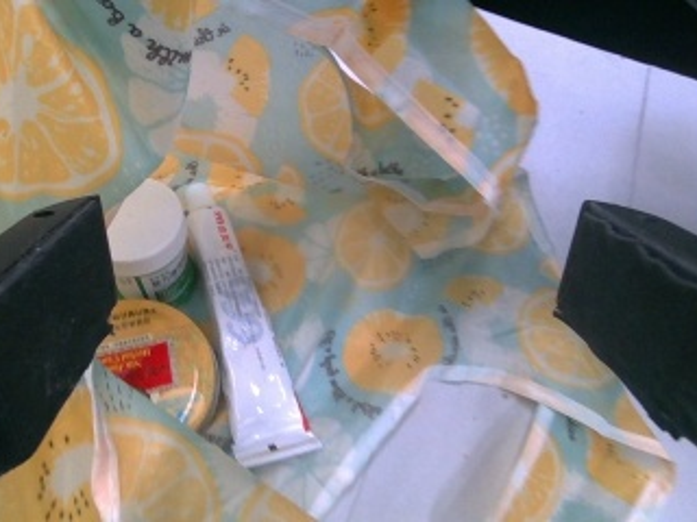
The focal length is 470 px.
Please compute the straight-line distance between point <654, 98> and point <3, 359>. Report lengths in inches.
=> They're about 16.1 inches apart.
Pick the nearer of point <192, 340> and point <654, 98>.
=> That would be point <192, 340>.
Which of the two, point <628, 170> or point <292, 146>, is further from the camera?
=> The more distant is point <628, 170>.
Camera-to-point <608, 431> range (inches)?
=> Maybe 8.5 inches.
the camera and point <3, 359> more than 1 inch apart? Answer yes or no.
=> yes
